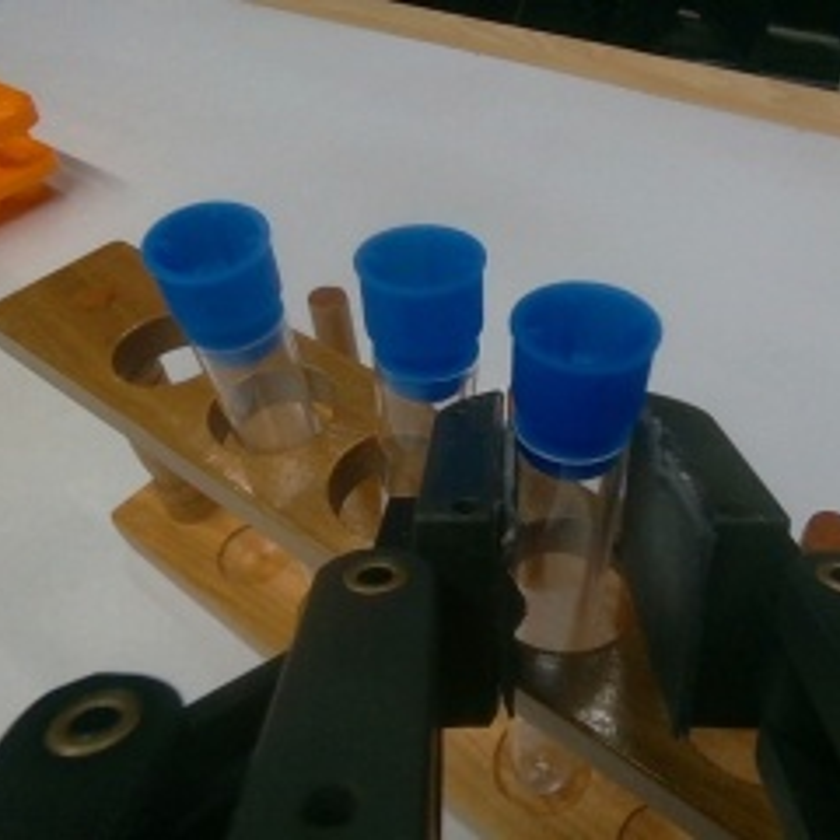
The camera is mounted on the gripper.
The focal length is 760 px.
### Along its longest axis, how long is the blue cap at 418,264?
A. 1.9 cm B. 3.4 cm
A

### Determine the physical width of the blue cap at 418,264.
1.3 cm

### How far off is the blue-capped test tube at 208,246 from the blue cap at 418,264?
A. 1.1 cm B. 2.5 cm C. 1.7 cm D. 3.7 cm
D

